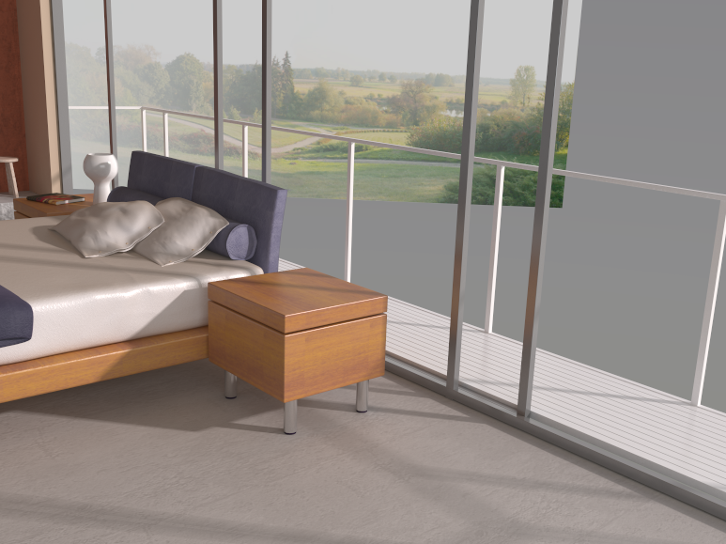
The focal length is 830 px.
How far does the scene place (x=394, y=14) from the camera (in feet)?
76.8

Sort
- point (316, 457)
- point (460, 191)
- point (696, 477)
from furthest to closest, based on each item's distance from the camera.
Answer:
1. point (460, 191)
2. point (316, 457)
3. point (696, 477)

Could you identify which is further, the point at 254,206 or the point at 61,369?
the point at 254,206

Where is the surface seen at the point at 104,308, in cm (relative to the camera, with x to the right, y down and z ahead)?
(-112, 16, 370)

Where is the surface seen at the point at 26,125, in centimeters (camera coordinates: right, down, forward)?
(-307, -134, 783)

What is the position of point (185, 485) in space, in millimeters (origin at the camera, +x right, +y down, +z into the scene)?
(-671, 809, 3183)

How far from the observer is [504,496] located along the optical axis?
3.15 meters

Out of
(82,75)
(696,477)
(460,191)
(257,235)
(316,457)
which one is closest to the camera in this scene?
(696,477)

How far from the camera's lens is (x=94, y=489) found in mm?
3135

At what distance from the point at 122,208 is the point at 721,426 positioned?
3.20 meters

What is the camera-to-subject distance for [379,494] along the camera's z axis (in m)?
3.14

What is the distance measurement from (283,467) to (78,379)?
993 mm

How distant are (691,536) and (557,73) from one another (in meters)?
1.86

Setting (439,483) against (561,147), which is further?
(561,147)

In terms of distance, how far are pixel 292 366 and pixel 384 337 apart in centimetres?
51

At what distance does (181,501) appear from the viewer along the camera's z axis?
307 cm

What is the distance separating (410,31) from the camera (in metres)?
23.5

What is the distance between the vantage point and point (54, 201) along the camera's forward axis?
5678mm

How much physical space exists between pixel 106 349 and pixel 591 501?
7.07 ft

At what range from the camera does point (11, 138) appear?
7823 mm

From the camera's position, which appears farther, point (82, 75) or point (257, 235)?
point (82, 75)

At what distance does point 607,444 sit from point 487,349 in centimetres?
122

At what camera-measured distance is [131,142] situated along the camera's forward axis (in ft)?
79.7
